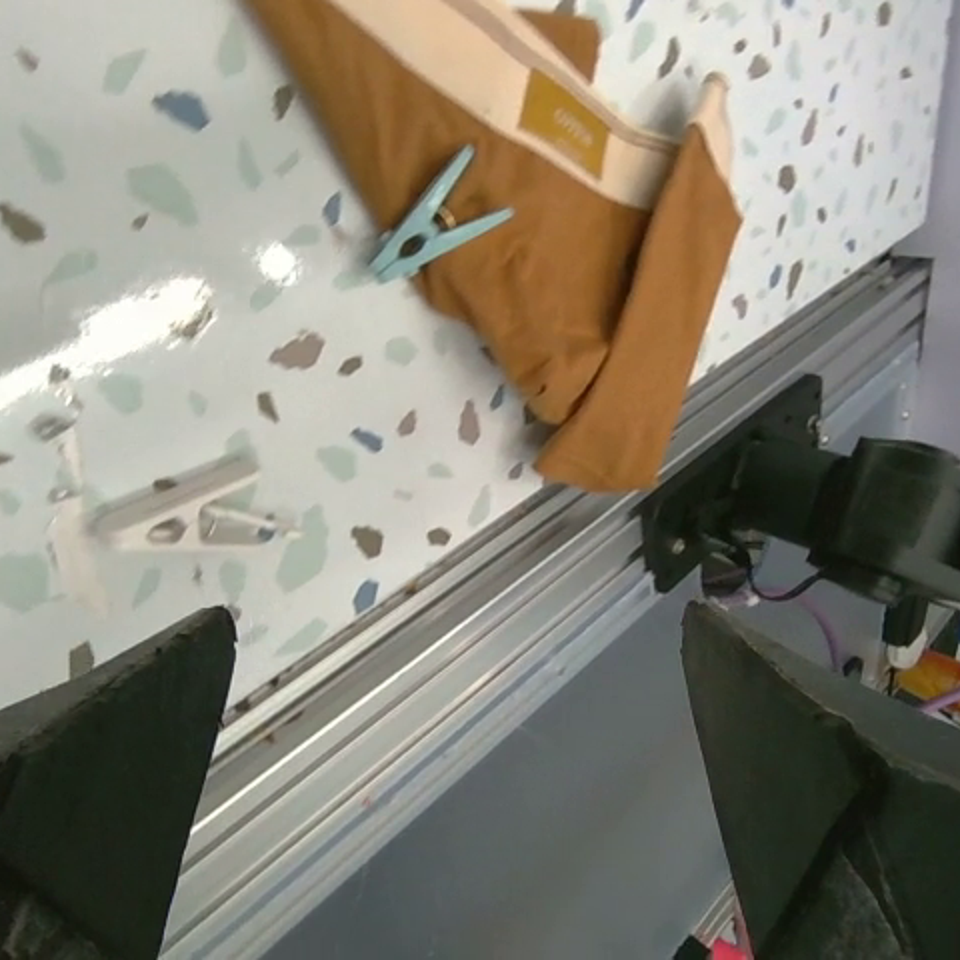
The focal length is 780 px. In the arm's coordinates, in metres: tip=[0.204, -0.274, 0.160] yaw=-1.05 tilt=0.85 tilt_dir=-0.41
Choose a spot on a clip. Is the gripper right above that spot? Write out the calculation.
Clip: at (181, 515)
Spot straight below the gripper: (157, 435)
Offset right in the picture ≈ 0.000 m
Offset up in the picture ≈ -0.024 m
Picture right, in the arm's axes = (cos(yaw), sin(yaw)) = (cos(-1.05), sin(-1.05)) = (0.498, -0.867)
Picture up, in the arm's axes = (-sin(yaw), cos(yaw)) = (0.867, 0.498)
Move = offset right × picture right + offset up × picture up = 0.000 × (0.498, -0.867) + (-0.024) × (0.867, 0.498) = (-0.021, -0.012) m
Target = tip + move = (0.204, -0.274) + (-0.021, -0.012) = (0.183, -0.286) m
Length of the move = √((-0.021)² + (-0.012)²) = 0.024 m
Lined up (within 0.02 m)? 0.024 ≥ 0.02, so no
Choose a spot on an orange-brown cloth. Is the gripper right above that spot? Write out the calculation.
Orange-brown cloth: at (591, 295)
Spot straight below the gripper: (157, 435)
Offset right in the picture ≈ 0.188 m
Offset up in the picture ≈ 0.030 m
Picture right, in the arm's axes = (cos(yaw), sin(yaw)) = (cos(-1.05), sin(-1.05)) = (0.498, -0.867)
Picture up, in the arm's axes = (-sin(yaw), cos(yaw)) = (0.867, 0.498)
Move = offset right × picture right + offset up × picture up = 0.188 × (0.498, -0.867) + 0.030 × (0.867, 0.498) = (0.120, -0.148) m
Target = tip + move = (0.204, -0.274) + (0.120, -0.148) = (0.324, -0.422) m
Length of the move = √(0.120² + (-0.148)²) = 0.191 m
Lined up (within 0.02 m)? 0.191 ≥ 0.02, so no
